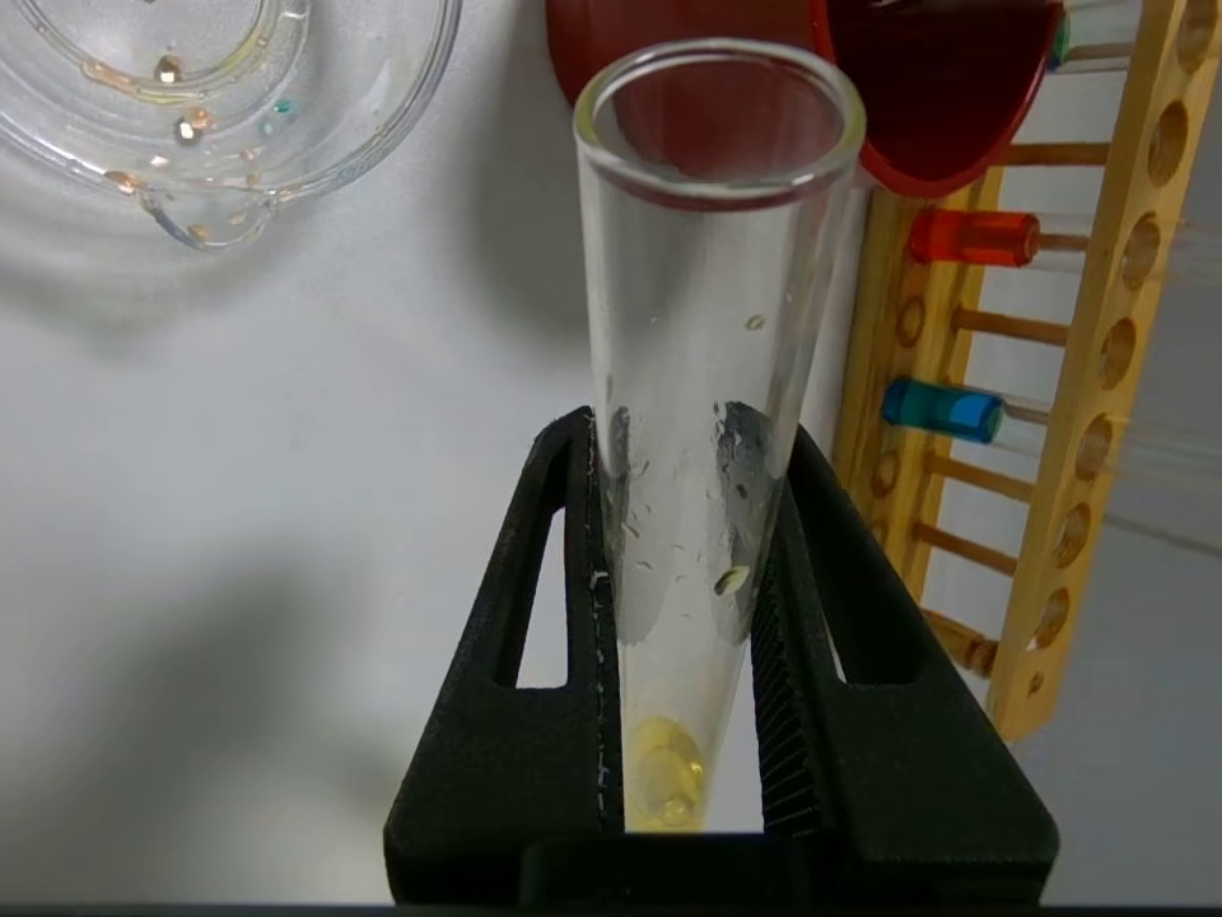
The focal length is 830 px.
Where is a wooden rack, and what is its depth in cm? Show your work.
Location: (1108, 357)
Endpoints: (855, 303), (1138, 374)
Size in the image = sqrt((1138 - 855)^2 + (374 - 303)^2) = 292 px
Actual size: about 9.2 cm
Distance = focal length * actual size / size in the image = 830 * 9.2 / 292 = 26.2 cm
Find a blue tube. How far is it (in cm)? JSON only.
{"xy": [948, 410], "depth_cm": 28.9}
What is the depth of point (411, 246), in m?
0.197
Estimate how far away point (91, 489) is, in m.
0.170
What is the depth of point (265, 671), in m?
0.205
